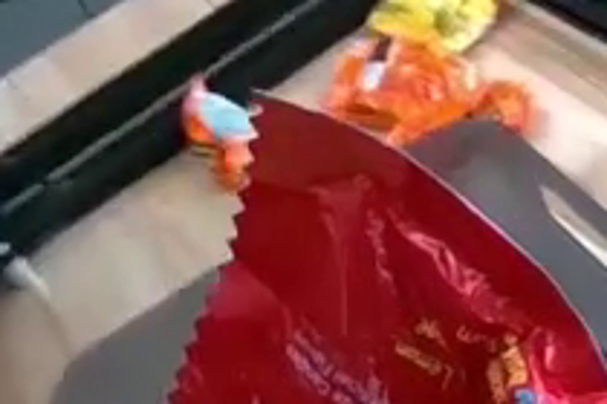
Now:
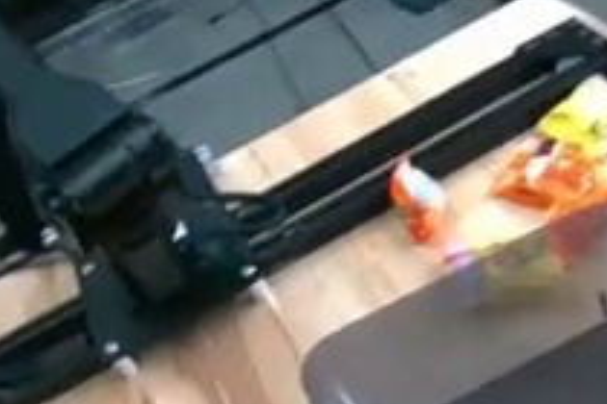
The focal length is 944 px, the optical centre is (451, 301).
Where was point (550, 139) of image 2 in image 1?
[386, 39]
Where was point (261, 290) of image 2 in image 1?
[22, 272]
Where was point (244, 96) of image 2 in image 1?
[55, 21]
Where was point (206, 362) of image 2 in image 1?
out of view
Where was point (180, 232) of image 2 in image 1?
out of view
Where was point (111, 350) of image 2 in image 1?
out of view
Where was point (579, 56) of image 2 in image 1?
out of view
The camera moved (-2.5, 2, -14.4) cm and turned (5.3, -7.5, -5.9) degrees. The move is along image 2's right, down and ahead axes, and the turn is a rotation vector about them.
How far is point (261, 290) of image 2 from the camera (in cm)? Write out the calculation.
Match in image 1: (22, 272)
Lens distortion: small
Corrected for the turn = (22, 272) rotated by (-5.3, 7.5, 5.9) degrees = (164, 323)
Shift in x = 164 − 261 = -97 px
Pixels from centre = 164 − 451 = -287 px
Depth = (focal length × move right − pixels from centre × move ahead) ÷ shift = (944 × (-2.5) − (-287) × (-14.4)) ÷ (-97) = (-2360 − 4132.8) ÷ (-97) = -6492.8 ÷ (-97) = 66.9 cm
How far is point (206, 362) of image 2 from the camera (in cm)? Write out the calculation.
Match in image 1: out of view, so can't triangulate
Estimated depth ≈ 63.7 cm
